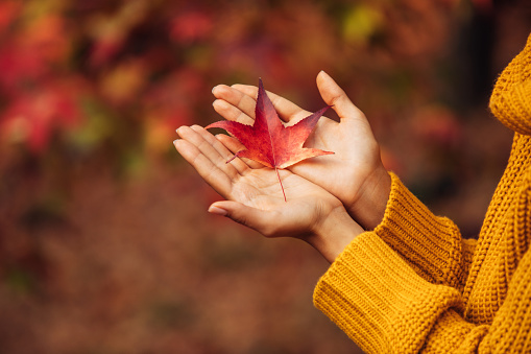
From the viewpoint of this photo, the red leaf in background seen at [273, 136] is 720 millimetres away.
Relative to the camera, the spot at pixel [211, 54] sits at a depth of 890 millimetres.
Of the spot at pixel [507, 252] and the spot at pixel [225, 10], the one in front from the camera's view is the spot at pixel [507, 252].
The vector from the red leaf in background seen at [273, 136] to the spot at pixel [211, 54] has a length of 208 millimetres.
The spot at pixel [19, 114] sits 872 millimetres from the camera.
